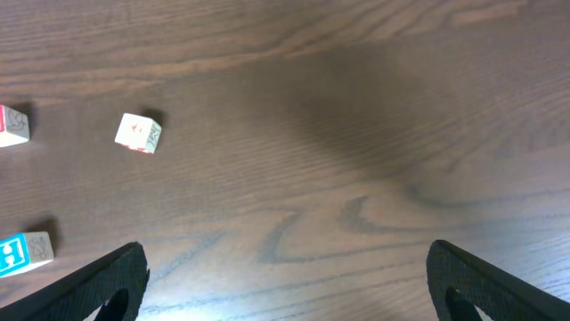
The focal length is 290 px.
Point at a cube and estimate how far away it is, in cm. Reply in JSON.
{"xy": [14, 127], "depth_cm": 28.6}
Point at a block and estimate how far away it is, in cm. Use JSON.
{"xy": [139, 130], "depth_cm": 28.5}
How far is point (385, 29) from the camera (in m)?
0.36
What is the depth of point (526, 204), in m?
0.33
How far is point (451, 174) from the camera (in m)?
0.33
